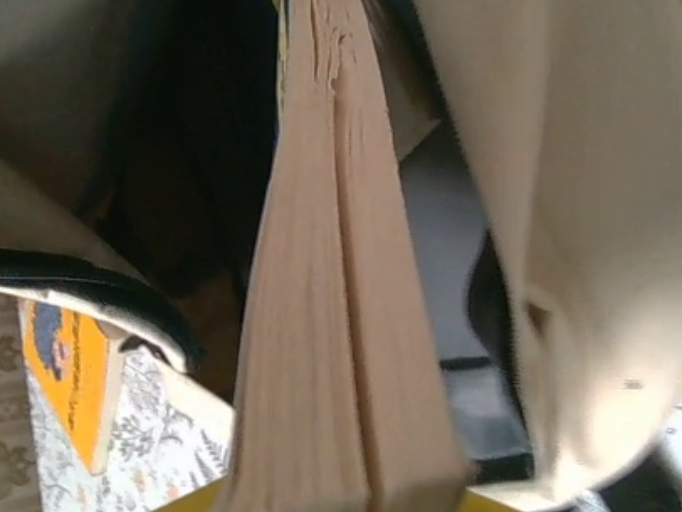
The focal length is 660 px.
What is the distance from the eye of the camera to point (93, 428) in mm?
581

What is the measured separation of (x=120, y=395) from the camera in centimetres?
55.8

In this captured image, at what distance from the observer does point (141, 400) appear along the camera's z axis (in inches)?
20.76

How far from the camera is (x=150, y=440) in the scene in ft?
1.700

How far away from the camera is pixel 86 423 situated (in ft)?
1.938

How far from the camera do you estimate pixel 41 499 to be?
0.795 m

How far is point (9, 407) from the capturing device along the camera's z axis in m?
0.806

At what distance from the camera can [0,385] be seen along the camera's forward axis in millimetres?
808

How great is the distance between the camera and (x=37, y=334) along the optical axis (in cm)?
67.8
